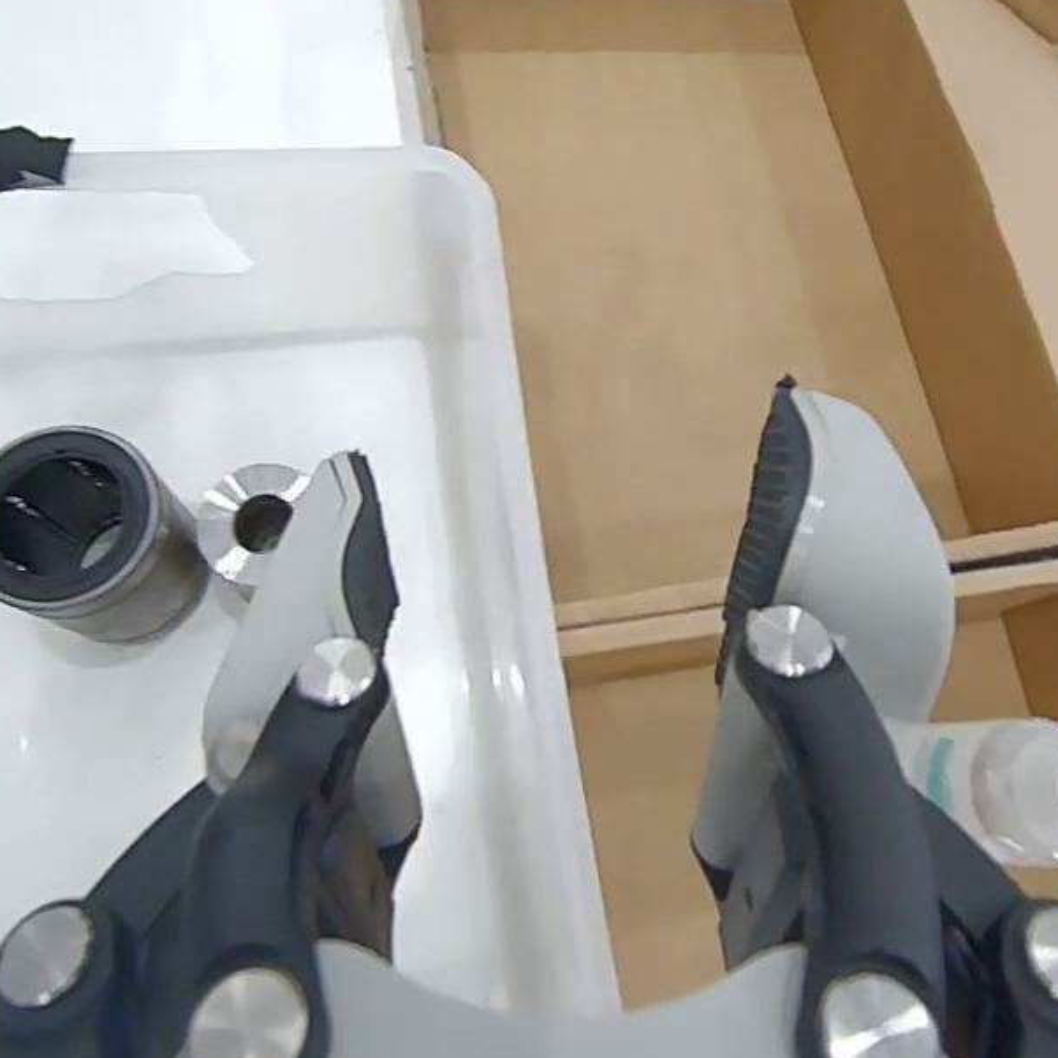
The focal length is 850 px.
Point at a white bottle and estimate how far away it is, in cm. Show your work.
Position in the image: (1041, 791)
Edges: (1047, 720), (1047, 865)
Apparent size = 865 − 720 = 145 px
Physical size ≈ 3.8 cm
Distance from the camera = focal length × physical size / apparent size = 850 × 3.8 / 145 = 22.3 cm
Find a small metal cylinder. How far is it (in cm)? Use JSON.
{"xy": [71, 527], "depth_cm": 26.8}
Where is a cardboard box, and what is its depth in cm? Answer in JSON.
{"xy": [868, 145], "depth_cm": 39.9}
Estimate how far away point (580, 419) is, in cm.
33.9
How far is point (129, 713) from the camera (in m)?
0.274
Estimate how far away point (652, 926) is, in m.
0.282
